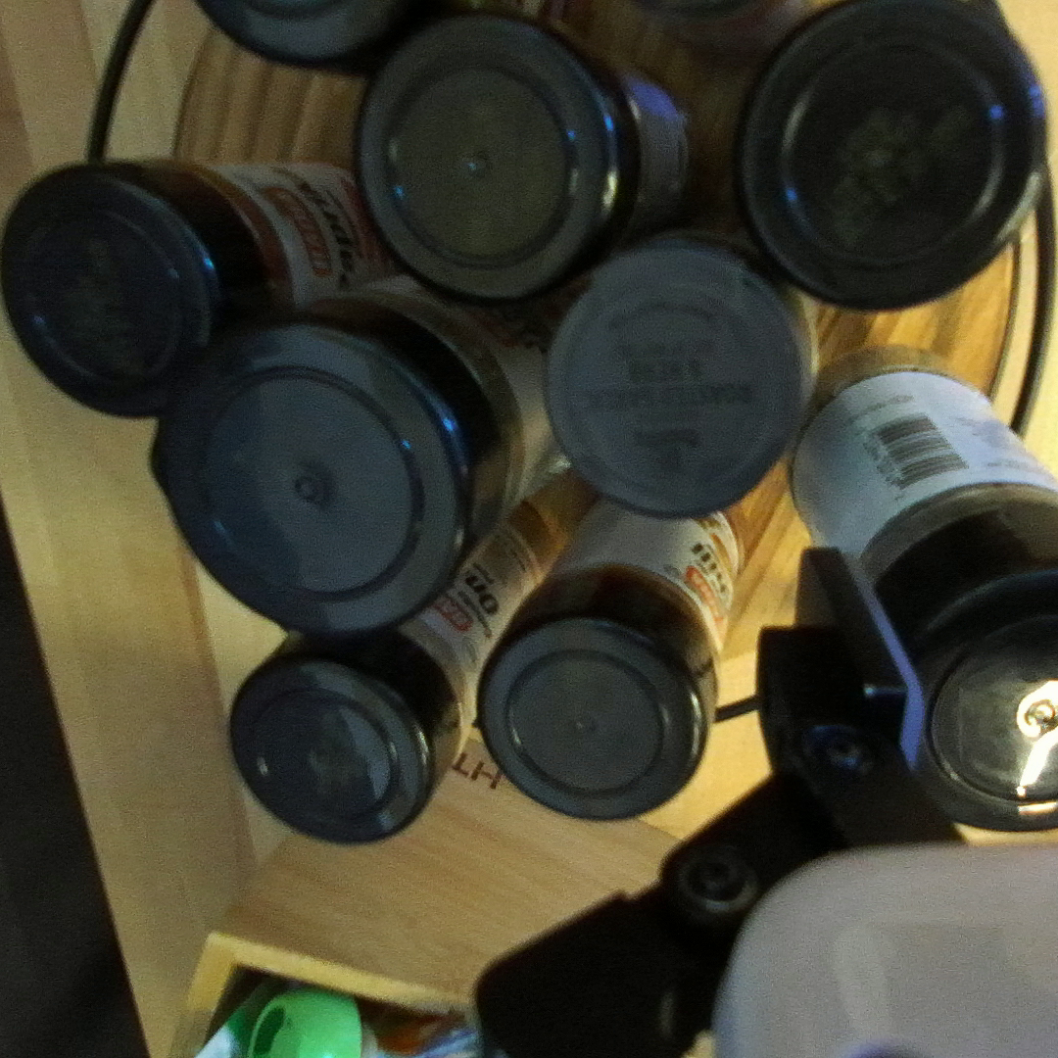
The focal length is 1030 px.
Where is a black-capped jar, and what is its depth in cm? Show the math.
Location: (520, 145)
Edge pixels: (375, 223), (633, 75)
Span in the image = √((633 − 375)² + (223 − 75)²) = 297 px
True span ≈ 4.7 cm
Distance = focal length × true span ÷ span in the image = 1030 × 4.7 ÷ 297 = 16.3 cm
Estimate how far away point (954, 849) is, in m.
0.08
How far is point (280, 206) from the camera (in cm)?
20.2
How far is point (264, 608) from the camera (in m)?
0.18
